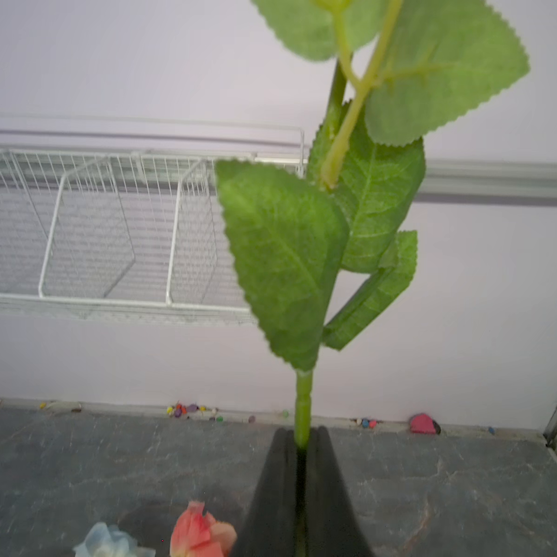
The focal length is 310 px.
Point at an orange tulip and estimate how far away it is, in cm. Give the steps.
Location: (202, 536)
Opposite edges: (174, 529), (234, 529)
Size in pixels = 234 - 174 = 60 px
Physical size ≈ 6.5 cm
Distance from the camera = focal length · physical size / size in pixels = 310 · 6.5 / 60 = 33.6 cm
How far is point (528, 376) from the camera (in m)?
0.462
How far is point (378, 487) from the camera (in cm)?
43.8
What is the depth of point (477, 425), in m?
0.508
